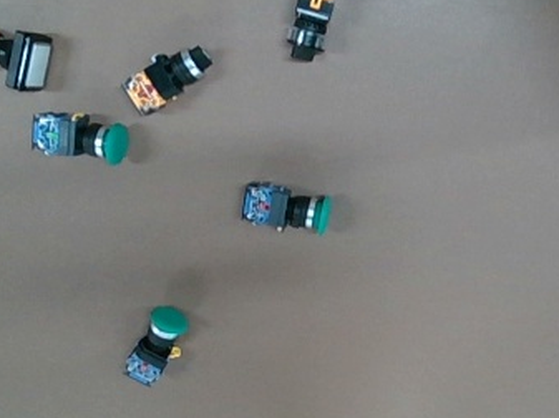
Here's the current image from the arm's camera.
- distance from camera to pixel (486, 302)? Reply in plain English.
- Pixel (486, 302) sits 618 mm from the camera.
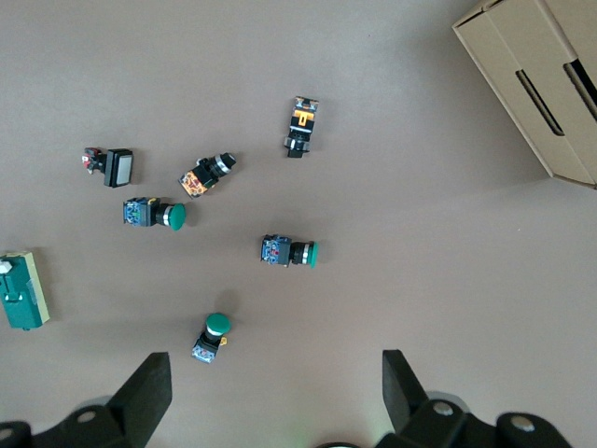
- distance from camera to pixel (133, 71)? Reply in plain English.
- Pixel (133, 71) sits 468 mm from the camera.
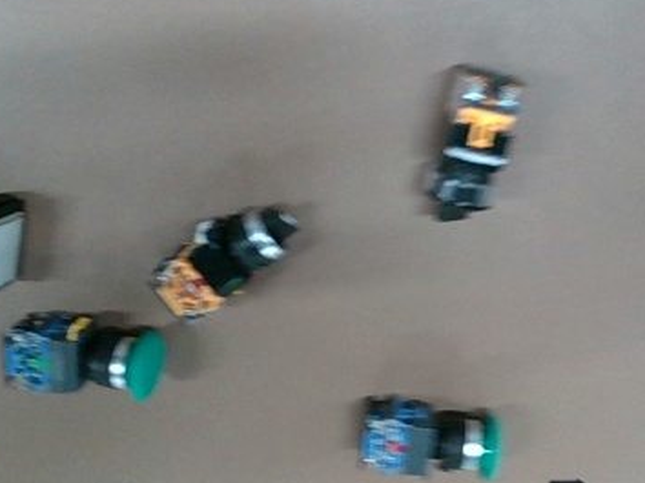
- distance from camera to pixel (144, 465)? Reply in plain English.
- Pixel (144, 465) sits 445 mm from the camera.
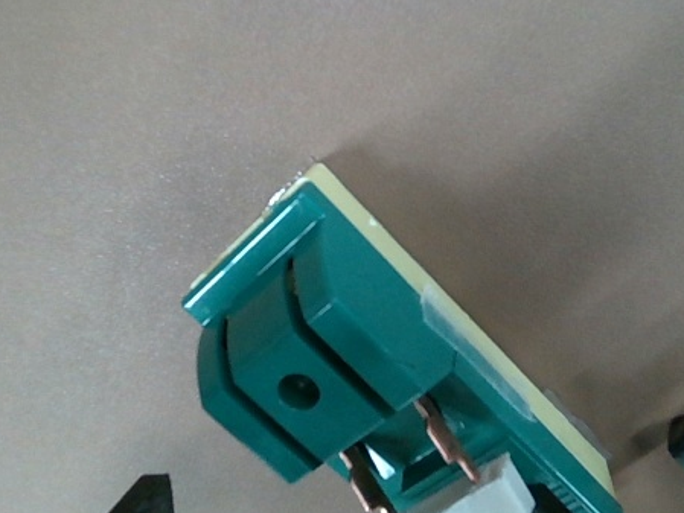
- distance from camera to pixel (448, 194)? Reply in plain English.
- Pixel (448, 194) sits 146 mm from the camera.
